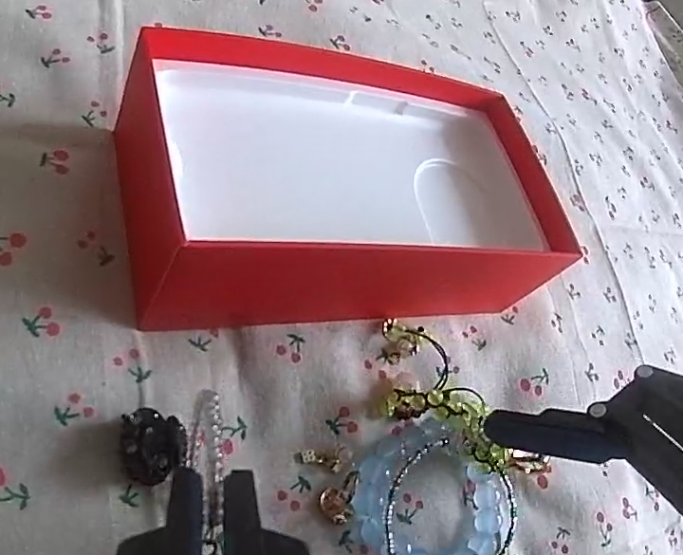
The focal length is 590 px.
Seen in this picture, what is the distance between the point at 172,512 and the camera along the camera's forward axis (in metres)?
0.10

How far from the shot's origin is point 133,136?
191 millimetres

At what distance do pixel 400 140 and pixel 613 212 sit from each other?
8.80 inches

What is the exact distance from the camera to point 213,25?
0.27 meters

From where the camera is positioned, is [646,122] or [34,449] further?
[646,122]

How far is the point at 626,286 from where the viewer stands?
35.6 cm

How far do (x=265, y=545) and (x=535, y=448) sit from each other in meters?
0.16

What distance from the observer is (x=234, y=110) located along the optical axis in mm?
210

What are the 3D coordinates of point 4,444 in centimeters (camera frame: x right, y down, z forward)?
(-9.9, 4.9, 14.6)

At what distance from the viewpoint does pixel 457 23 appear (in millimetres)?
407

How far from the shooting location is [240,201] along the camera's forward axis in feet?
0.63

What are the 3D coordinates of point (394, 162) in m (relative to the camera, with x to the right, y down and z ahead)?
(0.023, -0.048, 0.242)

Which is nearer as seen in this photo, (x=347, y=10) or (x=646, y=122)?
(x=347, y=10)

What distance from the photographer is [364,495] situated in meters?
0.20

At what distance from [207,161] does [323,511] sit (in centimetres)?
12.8

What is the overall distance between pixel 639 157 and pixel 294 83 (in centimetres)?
37.1

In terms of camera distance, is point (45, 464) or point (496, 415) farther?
point (496, 415)

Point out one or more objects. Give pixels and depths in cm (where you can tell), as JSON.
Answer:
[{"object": "clear bead bracelet", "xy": [209, 423]}, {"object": "black hair clip", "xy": [149, 445], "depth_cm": 16.7}, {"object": "green bead bracelet", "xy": [434, 401]}, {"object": "open red box", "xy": [327, 286], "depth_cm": 19.7}]
